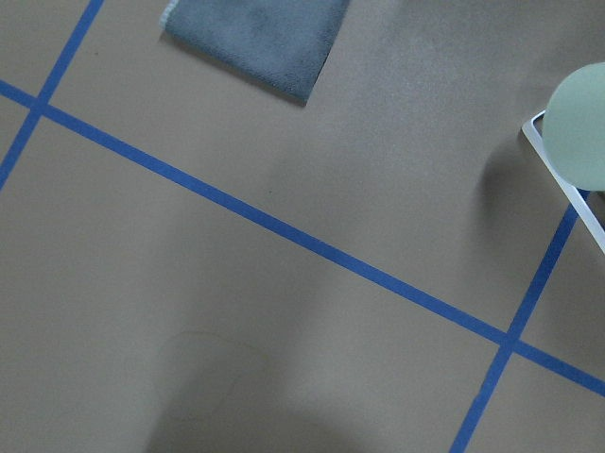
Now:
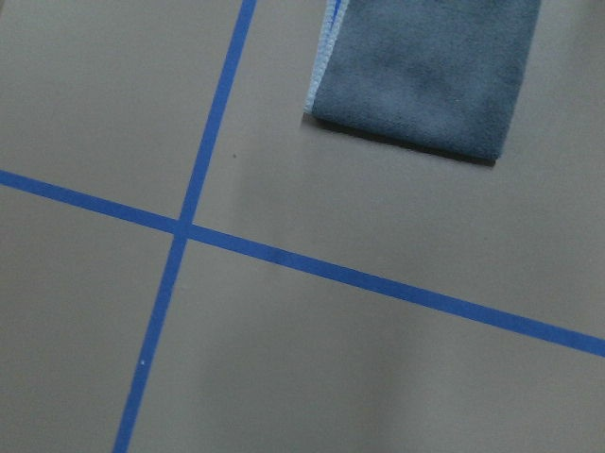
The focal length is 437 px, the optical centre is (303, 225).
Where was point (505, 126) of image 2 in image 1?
[313, 74]
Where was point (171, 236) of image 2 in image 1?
[27, 110]
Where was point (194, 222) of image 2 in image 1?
[50, 102]
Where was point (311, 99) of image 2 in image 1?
[165, 17]
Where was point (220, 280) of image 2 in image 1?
[62, 155]
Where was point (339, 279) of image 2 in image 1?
[161, 173]
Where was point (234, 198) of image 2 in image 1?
[89, 89]
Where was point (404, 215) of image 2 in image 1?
[224, 131]
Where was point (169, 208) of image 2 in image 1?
[30, 86]
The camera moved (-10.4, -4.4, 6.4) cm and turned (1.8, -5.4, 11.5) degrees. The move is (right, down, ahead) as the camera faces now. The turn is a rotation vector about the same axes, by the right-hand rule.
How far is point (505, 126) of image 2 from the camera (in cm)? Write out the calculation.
In image 1: (313, 74)
Lens distortion: small
Corrected for the turn = (313, 74) rotated by (-1.8, 5.4, -11.5) degrees = (325, 86)
Shift in x = 325 − 505 = -180 px
Pixels from centre = 325 − 303 = 22 px
Depth = (focal length × move right − pixels from centre × move ahead) ÷ shift = (437 × (-10.4) − 22 × 6.4) ÷ (-180) = (-4544.8 − 140.8) ÷ (-180) = -4685.6 ÷ (-180) = 26.0 cm
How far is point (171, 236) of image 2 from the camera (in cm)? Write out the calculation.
In image 1: (27, 110)
Lens distortion: small
Corrected for the turn = (27, 110) rotated by (-1.8, 5.4, -11.5) degrees = (68, 180)
Shift in x = 68 − 171 = -103 px
Pixels from centre = 68 − 303 = -235 px
Depth = (focal length × move right − pixels from centre × move ahead) ÷ shift = (437 × (-10.4) − (-235) × 6.4) ÷ (-103) = (-4544.8 − (-1504)) ÷ (-103) = -3040.8 ÷ (-103) = 29.5 cm
